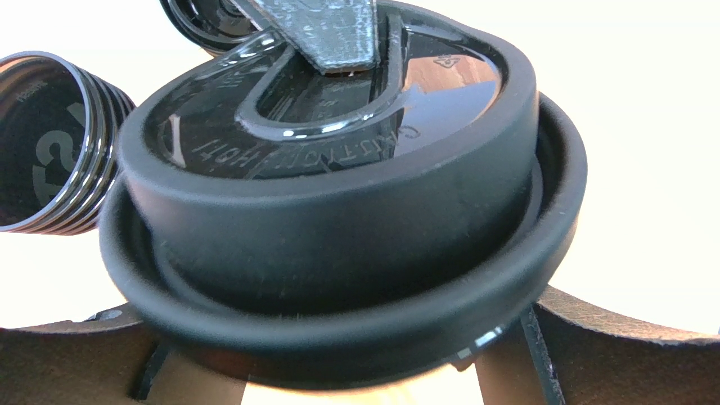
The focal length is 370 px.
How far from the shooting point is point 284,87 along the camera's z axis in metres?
0.07

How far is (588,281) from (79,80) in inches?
11.56

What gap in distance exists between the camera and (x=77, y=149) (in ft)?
0.76

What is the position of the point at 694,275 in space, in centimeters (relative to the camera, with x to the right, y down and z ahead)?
(19.3, 4.1, 21.2)

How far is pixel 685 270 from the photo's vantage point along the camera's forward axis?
21.3cm

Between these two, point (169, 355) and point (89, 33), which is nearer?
point (169, 355)

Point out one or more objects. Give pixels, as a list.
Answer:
- black lid (338,228)

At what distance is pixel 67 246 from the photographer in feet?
1.01

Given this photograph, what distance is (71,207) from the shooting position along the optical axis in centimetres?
16.9

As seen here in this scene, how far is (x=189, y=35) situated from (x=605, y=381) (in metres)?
0.25

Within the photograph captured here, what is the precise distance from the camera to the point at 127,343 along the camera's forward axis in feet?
0.20

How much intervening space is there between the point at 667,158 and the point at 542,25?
0.388 feet

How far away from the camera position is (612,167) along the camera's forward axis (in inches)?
9.00

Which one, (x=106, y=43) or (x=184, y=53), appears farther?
(x=106, y=43)

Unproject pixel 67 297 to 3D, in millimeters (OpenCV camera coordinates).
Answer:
(-249, 77, 302)

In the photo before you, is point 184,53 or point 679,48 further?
point 184,53

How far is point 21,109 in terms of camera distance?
200 mm

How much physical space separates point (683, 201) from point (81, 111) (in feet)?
1.21
